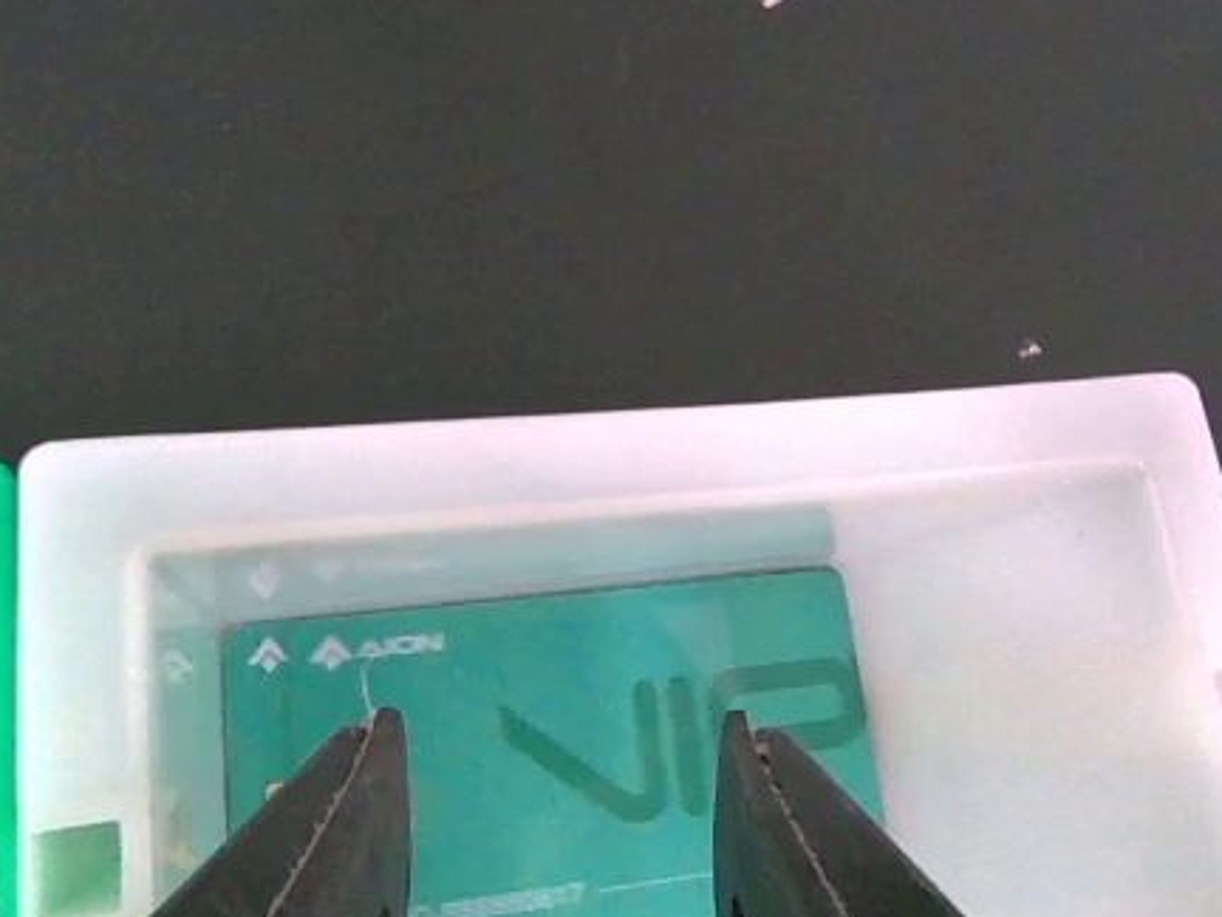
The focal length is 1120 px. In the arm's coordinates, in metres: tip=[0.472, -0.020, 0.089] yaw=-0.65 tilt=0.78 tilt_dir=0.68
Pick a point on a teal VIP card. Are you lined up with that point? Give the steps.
Teal VIP card: pixel (584, 691)
Going straight down, the gripper lands at: (454, 774)
Gap right in the image ≈ 0.020 m
Gap up in the image ≈ 0.012 m
Image right, in the arm's axes = (cos(yaw), sin(yaw)) = (cos(-0.65), sin(-0.65)) = (0.796, -0.605)
Image up, in the arm's axes = (-sin(yaw), cos(yaw)) = (0.605, 0.796)
Move = gap right × image right + gap up × image up = 0.020 × (0.796, -0.605) + 0.012 × (0.605, 0.796) = (0.023, -0.003) m
New position = tip + move = (0.472, -0.020) + (0.023, -0.003) = (0.495, -0.023) m
Length of the move = √(0.023² + (-0.003)²) = 0.023 m
Lined up (within 0.02 m)? 0.023 ≥ 0.02, so no
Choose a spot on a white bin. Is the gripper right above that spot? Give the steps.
White bin: pixel (1178, 567)
Going straight down, the gripper lands at: (454, 774)
Gap right in the image ≈ 0.066 m
Gap up in the image ≈ 0.022 m
Image right, in the arm's axes = (cos(yaw), sin(yaw)) = (cos(-0.65), sin(-0.65)) = (0.796, -0.605)
Image up, in the arm's axes = (-sin(yaw), cos(yaw)) = (0.605, 0.796)
Move = gap right × image right + gap up × image up = 0.066 × (0.796, -0.605) + 0.022 × (0.605, 0.796) = (0.066, -0.022) m
New position = tip + move = (0.472, -0.020) + (0.066, -0.022) = (0.538, -0.042) m
Length of the move = √(0.066² + (-0.022)²) = 0.070 m
Lined up (within 0.02 m)? 0.070 ≥ 0.02, so no
